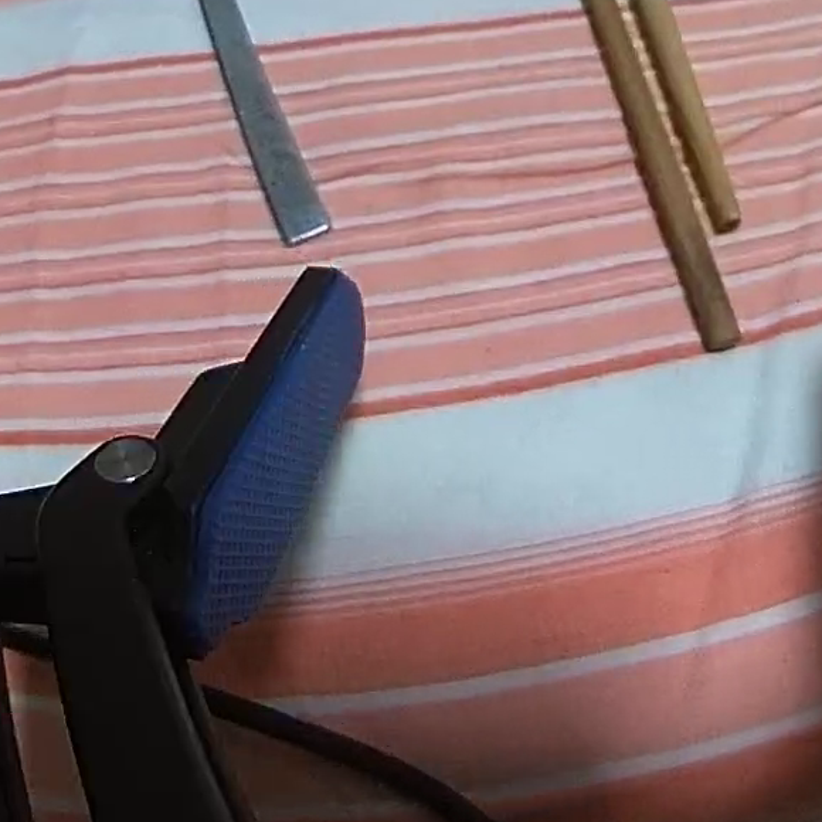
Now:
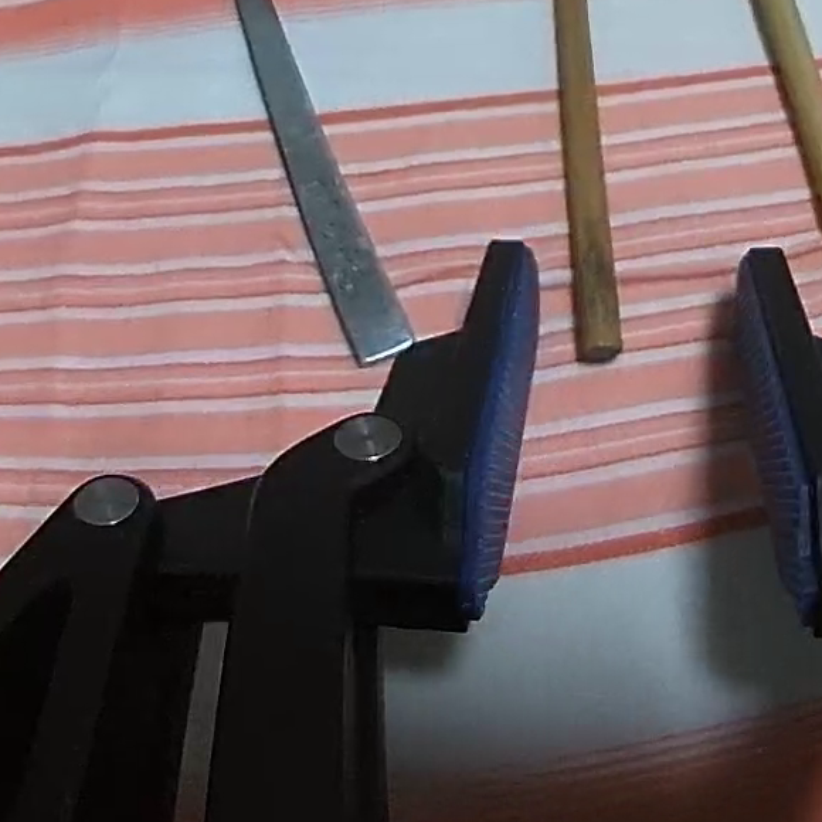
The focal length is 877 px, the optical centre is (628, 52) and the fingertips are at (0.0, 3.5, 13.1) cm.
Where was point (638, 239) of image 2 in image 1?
[518, 141]
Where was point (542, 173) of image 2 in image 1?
[441, 89]
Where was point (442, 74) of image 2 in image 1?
[363, 11]
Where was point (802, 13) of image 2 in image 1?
out of view
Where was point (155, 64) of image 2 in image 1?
[119, 9]
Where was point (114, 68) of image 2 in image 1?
[85, 13]
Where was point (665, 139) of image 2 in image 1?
[544, 62]
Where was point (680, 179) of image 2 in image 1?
[556, 93]
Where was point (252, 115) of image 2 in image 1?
[201, 48]
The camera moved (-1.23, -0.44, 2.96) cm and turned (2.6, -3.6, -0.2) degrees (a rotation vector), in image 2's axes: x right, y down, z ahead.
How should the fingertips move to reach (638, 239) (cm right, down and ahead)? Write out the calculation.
Same point in image 1: (518, 141)
Lens distortion: small
Without the rotation = (518, 141) rotated by (-2.6, 3.6, 0.2) degrees = (573, 180)
Parallax in x = 573 - 638 = -65 px
Pixels from centre = 573 - 628 = -55 px
Depth = (focal length * move right - pixels from centre * move ahead) / parallax = (877 * (-1.23) - (-55) * 2.96) / (-65) = (-1078.71 - (-162.8)) / (-65) = -915.91 / (-65) = 14.1 cm
Right of the camera = (x - centre x) * depth / focal length = (638 - 628) * 14.1 / 877 = 0.2 cm
Down from the camera = (y - centre y) * depth / focal length = (239 - 52) * 14.1 / 877 = 3.0 cm
Offset = (right, down, depth) - fingertips = (0.2, 3.0, 14.1) - (0.0, 3.5, 13.1) = (0.2, -0.5, 1.0) cm
Between the fingers? maybe
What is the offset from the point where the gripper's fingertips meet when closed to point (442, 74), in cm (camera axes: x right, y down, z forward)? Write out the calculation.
Same point in image 1: (363, 11)
Lens distortion: small
Without the rotation = (363, 11) rotated by (-2.6, 3.6, 0.2) degrees = (422, 50)
Parallax in y = 50 - 74 = -24 px
Pixels from centre = 50 - 52 = -2 px
Depth = (focal length * move down - pixels from centre * move ahead) / parallax = (877 * (-0.44) - (-2) * 2.96) / (-24) = (-385.88 - (-5.92)) / (-24) = -379.96 / (-24) = 15.8 cm
Right of the camera = (x - centre x) * depth / focal length = (442 - 628) * 15.8 / 877 = -3.4 cm
Down from the camera = (y - centre y) * depth / focal length = (74 - 52) * 15.8 / 877 = 0.4 cm
Offset = (right, down, depth) - fingertips = (-3.4, 0.4, 15.8) - (0.0, 3.5, 13.1) = (-3.4, -3.1, 2.7) cm
Between the fingers? no
